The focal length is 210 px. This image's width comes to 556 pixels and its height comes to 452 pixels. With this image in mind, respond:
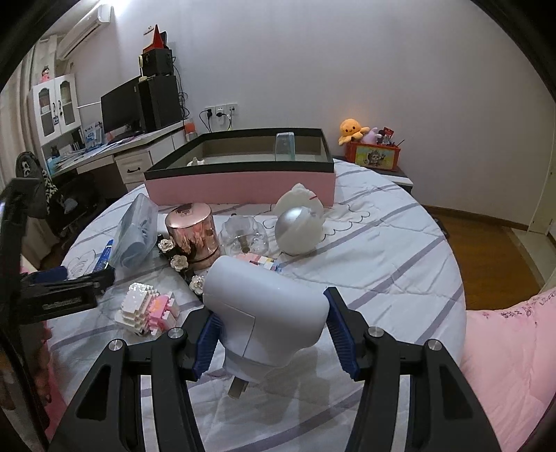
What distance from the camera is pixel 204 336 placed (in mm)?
74

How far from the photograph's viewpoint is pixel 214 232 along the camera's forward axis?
19.4 centimetres

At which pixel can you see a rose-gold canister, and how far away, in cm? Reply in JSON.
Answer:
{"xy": [193, 233], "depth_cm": 17.4}

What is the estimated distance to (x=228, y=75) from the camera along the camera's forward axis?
106.9cm

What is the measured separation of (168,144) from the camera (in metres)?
1.093

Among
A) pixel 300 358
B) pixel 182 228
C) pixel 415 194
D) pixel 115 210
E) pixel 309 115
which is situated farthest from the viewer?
pixel 415 194

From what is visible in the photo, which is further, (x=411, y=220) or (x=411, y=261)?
(x=411, y=220)

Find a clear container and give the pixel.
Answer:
[285, 146]

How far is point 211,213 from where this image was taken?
0.183 meters

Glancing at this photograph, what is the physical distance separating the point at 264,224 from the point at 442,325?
0.670ft

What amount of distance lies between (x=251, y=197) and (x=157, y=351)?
231mm

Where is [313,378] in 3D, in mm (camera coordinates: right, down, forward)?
(24, 85, 108)

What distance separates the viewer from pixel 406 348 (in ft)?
0.212

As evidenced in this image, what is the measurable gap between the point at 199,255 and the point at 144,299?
68 millimetres

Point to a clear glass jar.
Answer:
(245, 236)

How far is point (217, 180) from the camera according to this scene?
0.865 feet

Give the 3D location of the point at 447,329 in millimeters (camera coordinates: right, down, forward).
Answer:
(135, 72, 115)

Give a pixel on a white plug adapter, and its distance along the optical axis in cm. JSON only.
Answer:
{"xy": [264, 313], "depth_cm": 8.0}

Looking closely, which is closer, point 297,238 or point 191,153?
point 297,238

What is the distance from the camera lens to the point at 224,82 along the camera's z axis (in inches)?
43.39

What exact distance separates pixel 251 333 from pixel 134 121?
1.731m
